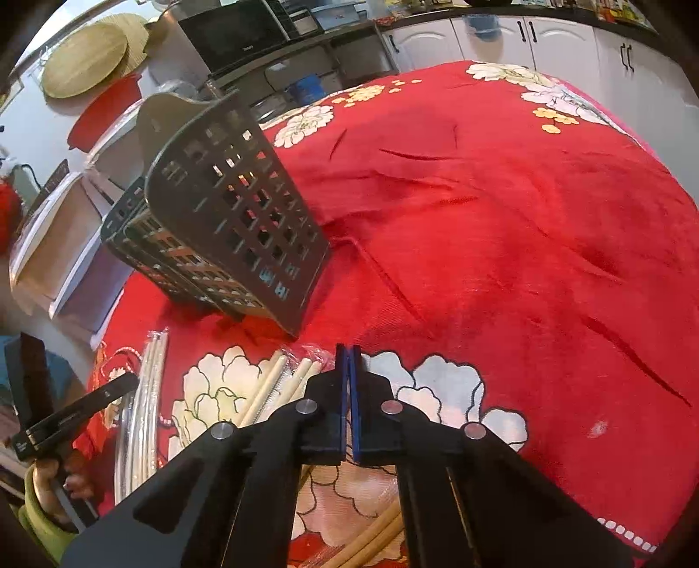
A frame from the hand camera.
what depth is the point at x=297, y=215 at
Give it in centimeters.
Approximately 15.3 centimeters.
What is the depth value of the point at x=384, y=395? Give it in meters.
Maybe 0.086 meters.
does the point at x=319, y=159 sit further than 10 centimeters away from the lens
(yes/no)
yes
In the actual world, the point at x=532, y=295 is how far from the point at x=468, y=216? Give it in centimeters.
Just about 5.9 centimeters.
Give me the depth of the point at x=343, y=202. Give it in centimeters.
It's roughly 19.3 centimeters from the lens.
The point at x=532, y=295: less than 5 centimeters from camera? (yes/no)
no
